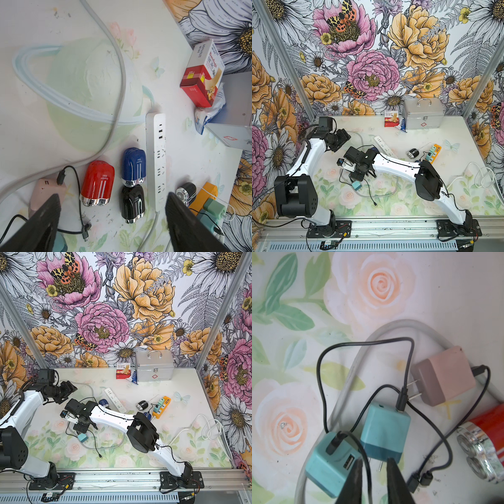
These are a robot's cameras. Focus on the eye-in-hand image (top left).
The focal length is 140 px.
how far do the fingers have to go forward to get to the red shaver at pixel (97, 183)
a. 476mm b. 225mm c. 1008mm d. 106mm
d
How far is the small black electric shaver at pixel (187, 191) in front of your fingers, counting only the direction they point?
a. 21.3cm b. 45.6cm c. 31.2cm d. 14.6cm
a
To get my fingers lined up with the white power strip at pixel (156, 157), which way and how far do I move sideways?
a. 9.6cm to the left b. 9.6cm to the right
b
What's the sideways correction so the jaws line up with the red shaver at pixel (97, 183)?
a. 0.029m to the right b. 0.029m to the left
b
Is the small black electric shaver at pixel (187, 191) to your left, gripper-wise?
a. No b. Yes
a
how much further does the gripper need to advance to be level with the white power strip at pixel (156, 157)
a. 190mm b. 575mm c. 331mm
a
